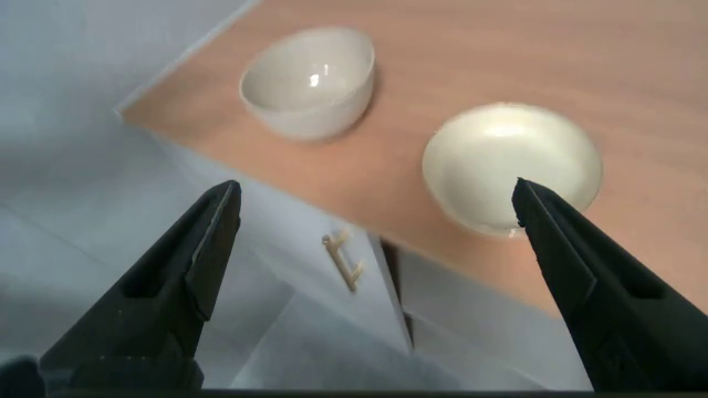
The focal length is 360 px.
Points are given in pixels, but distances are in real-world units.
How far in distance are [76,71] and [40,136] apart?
0.100 metres

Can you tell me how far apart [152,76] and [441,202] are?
50.7cm

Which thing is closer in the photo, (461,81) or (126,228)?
(461,81)

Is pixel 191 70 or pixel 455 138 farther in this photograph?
pixel 191 70

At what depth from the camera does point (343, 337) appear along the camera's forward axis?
104.3cm

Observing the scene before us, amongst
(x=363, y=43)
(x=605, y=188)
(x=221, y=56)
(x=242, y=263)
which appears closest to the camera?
(x=605, y=188)

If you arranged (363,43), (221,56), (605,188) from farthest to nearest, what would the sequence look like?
(221,56), (363,43), (605,188)

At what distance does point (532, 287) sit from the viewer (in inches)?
9.32

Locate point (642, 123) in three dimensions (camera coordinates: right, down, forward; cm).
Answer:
(24.7, -6.3, 31.1)

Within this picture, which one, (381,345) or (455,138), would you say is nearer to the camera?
(455,138)

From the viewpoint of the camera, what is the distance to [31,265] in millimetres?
558

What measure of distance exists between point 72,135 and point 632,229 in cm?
65.4

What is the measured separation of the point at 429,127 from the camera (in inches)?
13.88

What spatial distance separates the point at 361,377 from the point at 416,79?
33.00 inches

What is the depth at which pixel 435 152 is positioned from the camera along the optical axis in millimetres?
328

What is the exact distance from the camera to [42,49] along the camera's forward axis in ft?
1.512

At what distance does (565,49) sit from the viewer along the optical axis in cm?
40.0

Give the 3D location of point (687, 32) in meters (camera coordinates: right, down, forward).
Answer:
(0.349, -0.171, 0.382)

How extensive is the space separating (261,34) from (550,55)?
402 mm

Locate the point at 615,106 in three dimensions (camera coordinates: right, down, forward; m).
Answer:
(0.238, -0.082, 0.329)

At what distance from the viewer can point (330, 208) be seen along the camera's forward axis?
310 millimetres

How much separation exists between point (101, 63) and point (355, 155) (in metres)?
0.418

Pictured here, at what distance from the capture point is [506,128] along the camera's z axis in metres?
0.329
